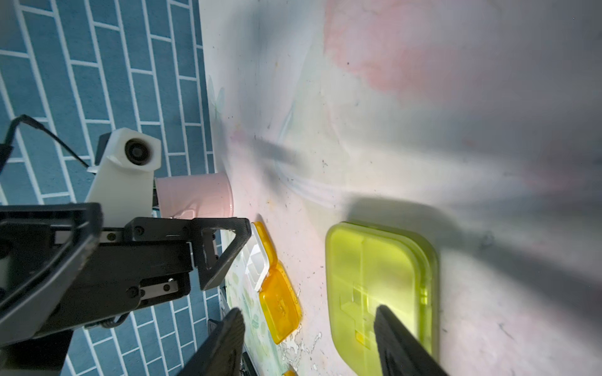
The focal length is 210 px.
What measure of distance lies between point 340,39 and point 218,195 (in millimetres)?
323

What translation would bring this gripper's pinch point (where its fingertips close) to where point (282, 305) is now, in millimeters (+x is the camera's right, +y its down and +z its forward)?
(-29, 87, 187)

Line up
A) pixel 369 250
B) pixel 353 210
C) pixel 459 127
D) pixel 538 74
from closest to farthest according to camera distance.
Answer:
pixel 538 74 < pixel 459 127 < pixel 369 250 < pixel 353 210

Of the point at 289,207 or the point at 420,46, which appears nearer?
the point at 420,46

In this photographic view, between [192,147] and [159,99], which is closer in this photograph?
[159,99]

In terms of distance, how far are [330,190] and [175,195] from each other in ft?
0.965

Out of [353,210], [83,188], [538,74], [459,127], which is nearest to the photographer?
[538,74]

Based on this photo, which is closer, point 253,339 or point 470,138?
point 470,138

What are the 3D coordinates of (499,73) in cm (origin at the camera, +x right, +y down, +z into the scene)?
(7.7, -4.4, 8.3)

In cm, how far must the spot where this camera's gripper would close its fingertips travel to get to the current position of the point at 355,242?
5.1

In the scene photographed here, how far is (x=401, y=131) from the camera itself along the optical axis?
0.387 feet

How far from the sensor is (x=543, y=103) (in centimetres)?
7.4

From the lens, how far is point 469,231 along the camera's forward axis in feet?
0.322

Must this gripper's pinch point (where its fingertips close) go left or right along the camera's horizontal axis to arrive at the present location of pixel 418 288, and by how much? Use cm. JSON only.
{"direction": "right", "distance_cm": 5.5}

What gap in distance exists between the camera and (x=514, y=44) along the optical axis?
0.078 m

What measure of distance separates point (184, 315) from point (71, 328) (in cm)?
58.3

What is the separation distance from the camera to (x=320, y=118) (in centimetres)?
17.0

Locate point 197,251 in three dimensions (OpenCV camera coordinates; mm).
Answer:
(-86, 43, 171)

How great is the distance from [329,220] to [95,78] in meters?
0.502

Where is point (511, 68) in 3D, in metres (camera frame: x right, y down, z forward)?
(0.079, -0.044, 0.080)

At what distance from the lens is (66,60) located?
0.362 meters

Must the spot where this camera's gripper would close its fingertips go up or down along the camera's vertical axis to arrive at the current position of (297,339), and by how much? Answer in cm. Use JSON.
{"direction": "down", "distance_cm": 11.8}

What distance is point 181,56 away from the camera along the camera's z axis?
1.465 feet

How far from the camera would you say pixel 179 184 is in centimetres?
36.2

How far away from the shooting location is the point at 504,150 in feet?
0.278

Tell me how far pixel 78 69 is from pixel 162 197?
0.273 meters

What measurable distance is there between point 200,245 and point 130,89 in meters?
0.426
